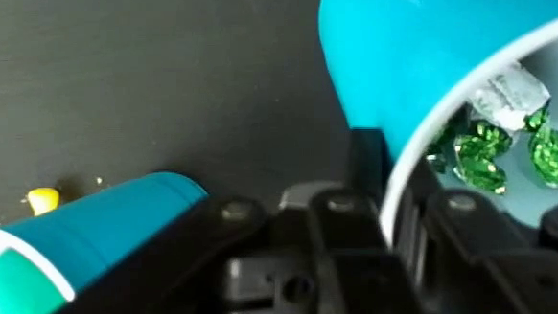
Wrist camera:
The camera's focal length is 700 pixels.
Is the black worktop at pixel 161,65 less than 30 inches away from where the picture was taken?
yep
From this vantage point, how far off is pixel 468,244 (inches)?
4.8
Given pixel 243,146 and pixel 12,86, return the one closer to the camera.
pixel 243,146
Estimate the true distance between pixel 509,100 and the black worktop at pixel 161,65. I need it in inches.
7.6
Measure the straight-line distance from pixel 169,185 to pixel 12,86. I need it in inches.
4.9
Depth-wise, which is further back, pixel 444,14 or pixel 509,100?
pixel 509,100
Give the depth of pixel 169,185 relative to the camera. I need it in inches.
13.7
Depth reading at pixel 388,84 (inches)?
6.4
